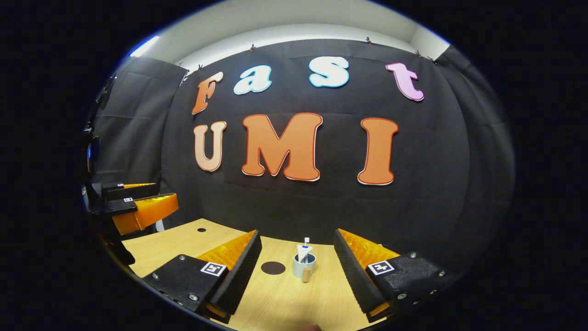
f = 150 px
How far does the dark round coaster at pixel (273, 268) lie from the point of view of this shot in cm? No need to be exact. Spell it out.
forty-seven centimetres
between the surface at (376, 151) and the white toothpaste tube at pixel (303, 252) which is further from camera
the surface at (376, 151)
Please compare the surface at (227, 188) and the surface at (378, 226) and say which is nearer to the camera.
the surface at (378, 226)
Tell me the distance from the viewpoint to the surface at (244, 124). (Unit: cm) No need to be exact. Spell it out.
seventy centimetres
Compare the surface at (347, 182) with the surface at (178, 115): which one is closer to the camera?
the surface at (347, 182)
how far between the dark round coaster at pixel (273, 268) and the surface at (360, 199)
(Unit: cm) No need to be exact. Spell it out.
fifty centimetres
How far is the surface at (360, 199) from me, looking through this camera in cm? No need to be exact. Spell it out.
fifty-nine centimetres
